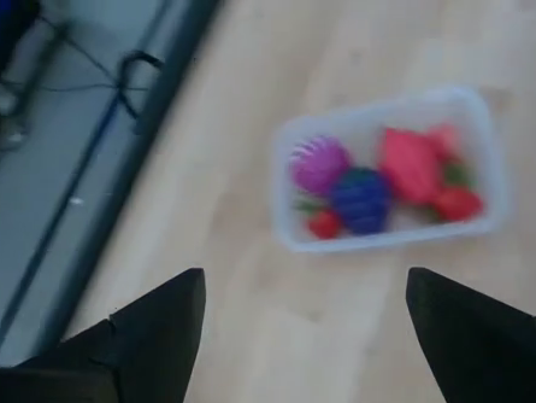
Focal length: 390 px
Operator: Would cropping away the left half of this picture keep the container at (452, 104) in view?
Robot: yes
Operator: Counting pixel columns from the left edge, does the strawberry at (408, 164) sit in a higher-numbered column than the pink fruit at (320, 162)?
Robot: yes
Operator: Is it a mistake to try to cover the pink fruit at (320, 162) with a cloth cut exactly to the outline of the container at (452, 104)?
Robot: no
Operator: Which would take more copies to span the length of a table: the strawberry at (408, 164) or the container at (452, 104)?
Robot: the strawberry
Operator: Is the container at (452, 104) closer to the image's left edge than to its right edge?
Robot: no
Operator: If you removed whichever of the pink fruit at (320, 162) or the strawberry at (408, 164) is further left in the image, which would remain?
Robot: the strawberry
